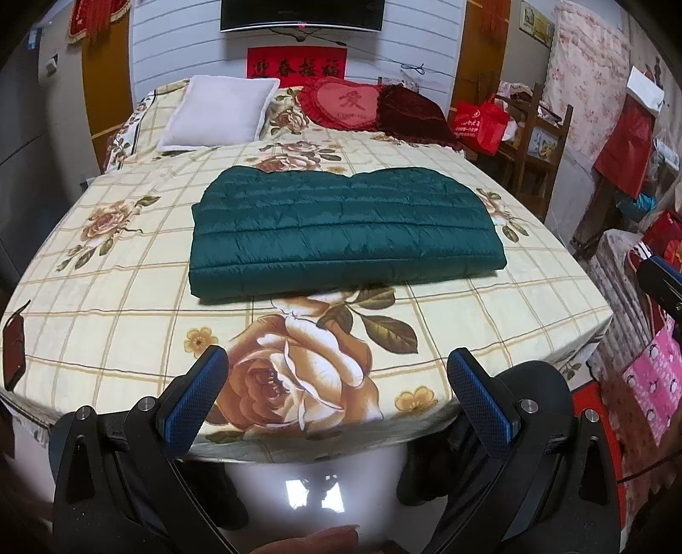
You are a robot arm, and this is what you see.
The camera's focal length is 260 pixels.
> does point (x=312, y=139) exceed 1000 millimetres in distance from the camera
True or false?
false
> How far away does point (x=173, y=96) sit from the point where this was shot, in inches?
Somewhere near 30.1 inches.
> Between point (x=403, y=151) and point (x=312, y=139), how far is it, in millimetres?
~325 millimetres
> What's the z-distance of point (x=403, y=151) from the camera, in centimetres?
Roughly 81.2 centimetres.
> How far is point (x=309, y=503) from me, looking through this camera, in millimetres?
498 millimetres, roughly.
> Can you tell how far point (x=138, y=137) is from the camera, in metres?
Somewhere near 0.737 metres.
